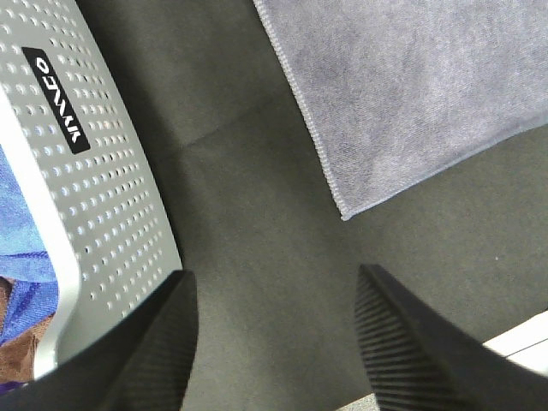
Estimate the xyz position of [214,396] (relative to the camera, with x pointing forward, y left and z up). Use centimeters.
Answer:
(37.5, 5.1, -18.5)

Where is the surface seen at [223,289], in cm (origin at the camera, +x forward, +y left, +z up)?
(35.6, 4.1, -8.7)

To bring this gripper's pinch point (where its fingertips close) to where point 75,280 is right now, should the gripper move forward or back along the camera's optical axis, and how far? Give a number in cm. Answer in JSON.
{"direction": "forward", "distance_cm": 7.0}

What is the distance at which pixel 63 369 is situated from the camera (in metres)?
0.072

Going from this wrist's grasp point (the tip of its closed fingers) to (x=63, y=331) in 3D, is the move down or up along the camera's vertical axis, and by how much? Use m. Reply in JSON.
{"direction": "down", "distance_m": 0.028}

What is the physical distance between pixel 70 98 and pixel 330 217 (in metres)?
0.200

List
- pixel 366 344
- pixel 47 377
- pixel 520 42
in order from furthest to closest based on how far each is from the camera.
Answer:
1. pixel 520 42
2. pixel 366 344
3. pixel 47 377

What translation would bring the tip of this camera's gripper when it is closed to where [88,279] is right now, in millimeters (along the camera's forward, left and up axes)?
(85, 89, -13)

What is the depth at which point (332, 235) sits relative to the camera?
0.338 m

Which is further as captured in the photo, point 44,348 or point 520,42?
point 520,42

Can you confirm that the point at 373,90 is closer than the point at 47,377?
No

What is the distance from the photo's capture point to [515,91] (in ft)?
0.996

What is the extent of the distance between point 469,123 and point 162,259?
0.244 m

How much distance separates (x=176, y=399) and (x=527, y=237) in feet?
1.018

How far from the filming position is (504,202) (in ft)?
1.048

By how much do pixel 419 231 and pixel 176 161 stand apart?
199mm

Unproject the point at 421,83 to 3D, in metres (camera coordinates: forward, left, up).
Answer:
(0.309, -0.109, 0.075)

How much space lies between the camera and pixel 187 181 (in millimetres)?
342

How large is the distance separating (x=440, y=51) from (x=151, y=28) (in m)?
0.214

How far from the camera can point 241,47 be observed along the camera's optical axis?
12.56 inches

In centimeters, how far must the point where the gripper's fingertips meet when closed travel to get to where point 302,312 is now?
24.4

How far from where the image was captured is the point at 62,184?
20.3cm

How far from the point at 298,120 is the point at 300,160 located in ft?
0.102

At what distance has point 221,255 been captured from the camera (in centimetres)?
35.1

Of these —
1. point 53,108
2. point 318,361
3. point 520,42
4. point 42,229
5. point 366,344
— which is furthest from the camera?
point 318,361

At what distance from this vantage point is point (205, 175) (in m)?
0.340

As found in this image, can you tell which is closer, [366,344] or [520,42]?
[366,344]
